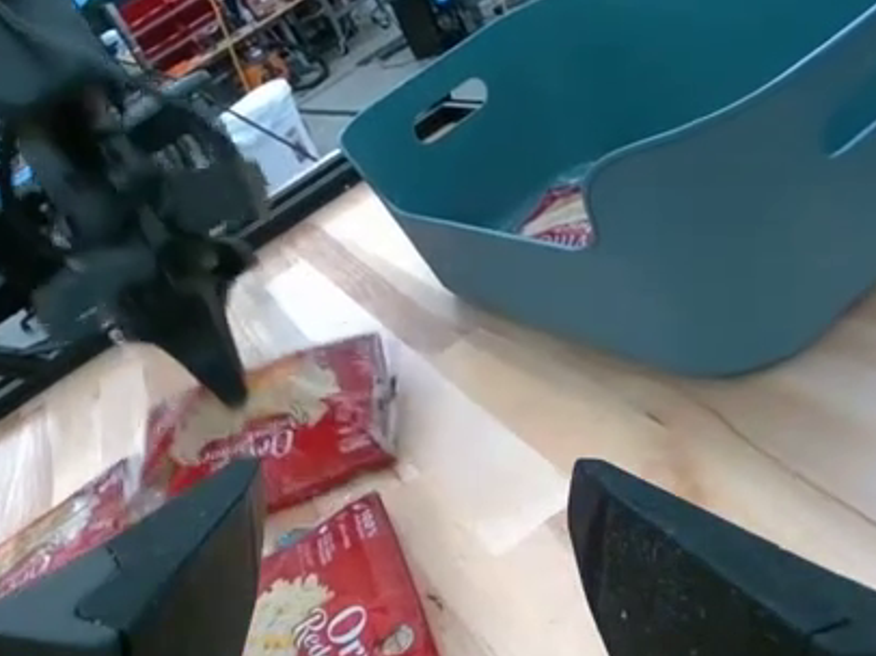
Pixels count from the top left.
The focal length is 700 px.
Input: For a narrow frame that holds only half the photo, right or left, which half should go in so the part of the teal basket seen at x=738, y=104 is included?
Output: right
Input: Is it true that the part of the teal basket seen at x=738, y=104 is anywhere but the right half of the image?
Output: no
